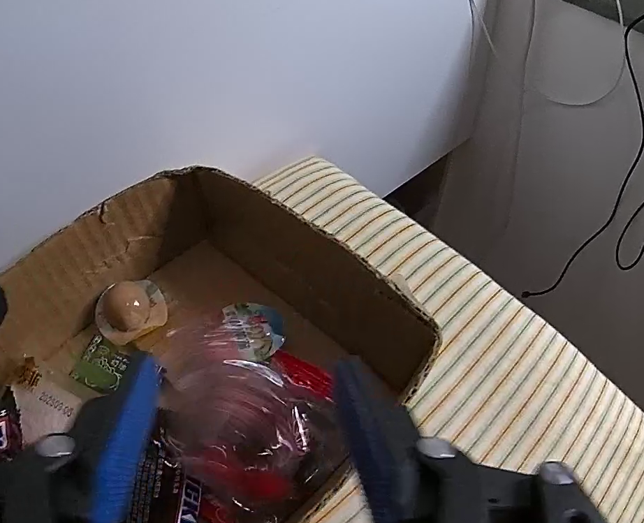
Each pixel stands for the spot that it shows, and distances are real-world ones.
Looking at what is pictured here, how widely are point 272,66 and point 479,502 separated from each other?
276 millimetres

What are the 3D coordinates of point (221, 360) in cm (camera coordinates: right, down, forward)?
(-4.2, 4.3, 17.9)

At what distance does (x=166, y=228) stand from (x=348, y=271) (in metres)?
0.114

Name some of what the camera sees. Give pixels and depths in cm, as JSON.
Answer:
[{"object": "open cardboard box", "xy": [313, 278], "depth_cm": 21.3}, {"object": "striped cloth", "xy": [552, 443], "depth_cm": 18.9}, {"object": "round brown snack", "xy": [126, 307], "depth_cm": 20.7}]

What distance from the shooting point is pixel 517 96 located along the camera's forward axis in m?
0.473

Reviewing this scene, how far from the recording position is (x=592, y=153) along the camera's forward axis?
43.3cm

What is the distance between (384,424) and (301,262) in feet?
0.431

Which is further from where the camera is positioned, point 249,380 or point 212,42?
point 212,42

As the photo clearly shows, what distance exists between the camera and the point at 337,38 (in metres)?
0.293

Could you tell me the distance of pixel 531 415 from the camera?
200 millimetres

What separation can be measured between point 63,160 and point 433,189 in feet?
1.830

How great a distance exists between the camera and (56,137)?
18.9 centimetres

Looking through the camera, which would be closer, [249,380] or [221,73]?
[249,380]

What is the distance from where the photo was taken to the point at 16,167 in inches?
7.07

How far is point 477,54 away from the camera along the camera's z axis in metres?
0.448

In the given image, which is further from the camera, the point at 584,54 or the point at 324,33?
the point at 584,54

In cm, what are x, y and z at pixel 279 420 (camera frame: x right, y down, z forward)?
(-1.5, 6.1, 15.7)

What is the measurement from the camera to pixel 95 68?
0.183 metres
